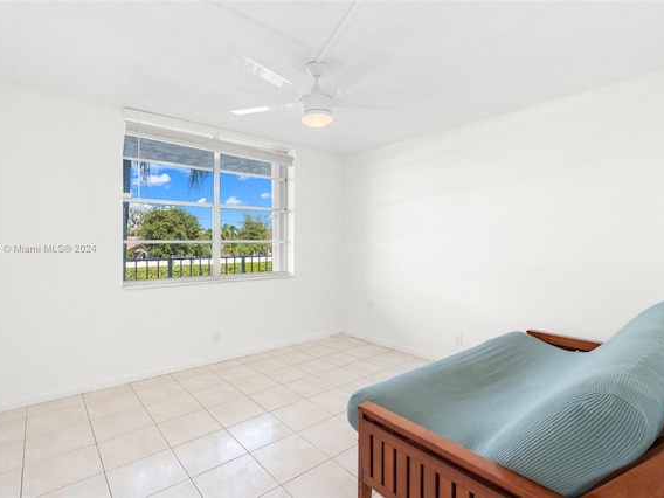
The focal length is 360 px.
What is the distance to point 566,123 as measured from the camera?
310 centimetres

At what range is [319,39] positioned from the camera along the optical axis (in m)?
2.13

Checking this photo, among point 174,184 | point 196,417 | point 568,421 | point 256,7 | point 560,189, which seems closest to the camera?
point 568,421

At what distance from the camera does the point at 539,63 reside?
2.51 metres

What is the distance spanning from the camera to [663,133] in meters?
2.67

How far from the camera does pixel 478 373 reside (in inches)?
81.9

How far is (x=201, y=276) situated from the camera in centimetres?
396

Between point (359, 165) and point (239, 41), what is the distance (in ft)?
9.48

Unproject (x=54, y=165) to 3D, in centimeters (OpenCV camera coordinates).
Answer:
(-232, -70, 291)

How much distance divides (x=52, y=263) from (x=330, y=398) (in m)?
2.58

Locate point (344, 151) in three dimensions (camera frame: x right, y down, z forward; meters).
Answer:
(0.16, -1.32, 4.84)

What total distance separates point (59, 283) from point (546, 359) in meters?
3.72

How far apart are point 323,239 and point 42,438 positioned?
3463 millimetres

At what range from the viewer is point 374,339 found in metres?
4.71

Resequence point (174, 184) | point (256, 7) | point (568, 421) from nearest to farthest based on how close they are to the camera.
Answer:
point (568, 421) → point (256, 7) → point (174, 184)

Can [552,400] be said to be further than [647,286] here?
No

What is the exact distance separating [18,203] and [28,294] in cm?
72

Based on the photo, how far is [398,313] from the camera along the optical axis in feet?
14.6

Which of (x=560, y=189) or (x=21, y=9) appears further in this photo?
(x=560, y=189)

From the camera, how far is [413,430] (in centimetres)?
138

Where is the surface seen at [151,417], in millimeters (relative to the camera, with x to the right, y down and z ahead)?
(-1351, 1262, 2626)

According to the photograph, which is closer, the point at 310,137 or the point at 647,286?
the point at 647,286

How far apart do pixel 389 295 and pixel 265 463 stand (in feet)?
9.07
